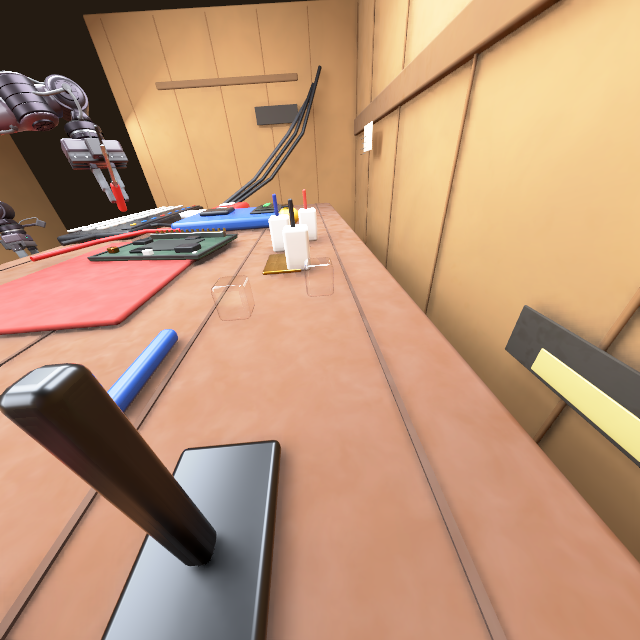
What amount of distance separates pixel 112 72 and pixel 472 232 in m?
2.41

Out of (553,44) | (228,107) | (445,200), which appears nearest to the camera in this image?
(553,44)

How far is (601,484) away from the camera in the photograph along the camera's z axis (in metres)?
0.38

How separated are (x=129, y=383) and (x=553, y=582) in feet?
1.16

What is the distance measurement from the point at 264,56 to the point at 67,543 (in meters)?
2.33

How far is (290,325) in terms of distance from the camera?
35.9 cm

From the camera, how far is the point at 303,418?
0.728ft

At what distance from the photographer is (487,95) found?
0.54m

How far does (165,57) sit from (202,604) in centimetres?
248.5

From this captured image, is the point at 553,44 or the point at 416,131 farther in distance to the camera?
the point at 416,131

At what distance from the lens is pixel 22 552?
0.500 feet

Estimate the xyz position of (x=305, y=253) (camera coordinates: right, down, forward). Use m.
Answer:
(-0.032, -0.146, 0.525)

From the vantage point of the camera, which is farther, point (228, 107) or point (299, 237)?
point (228, 107)

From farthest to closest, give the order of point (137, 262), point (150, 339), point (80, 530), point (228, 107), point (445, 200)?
point (228, 107) → point (445, 200) → point (137, 262) → point (150, 339) → point (80, 530)

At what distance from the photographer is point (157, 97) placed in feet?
5.32

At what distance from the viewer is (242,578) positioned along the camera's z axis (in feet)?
0.41

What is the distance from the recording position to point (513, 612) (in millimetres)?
120

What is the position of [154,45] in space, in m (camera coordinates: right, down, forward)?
(-1.040, -1.725, 1.497)

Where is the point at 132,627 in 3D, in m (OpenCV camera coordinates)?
(-0.090, 0.148, 0.115)

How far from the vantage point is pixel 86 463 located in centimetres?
7.4

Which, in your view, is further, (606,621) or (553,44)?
(553,44)

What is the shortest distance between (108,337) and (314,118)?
2.04 m

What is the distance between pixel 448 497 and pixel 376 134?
167.8 centimetres
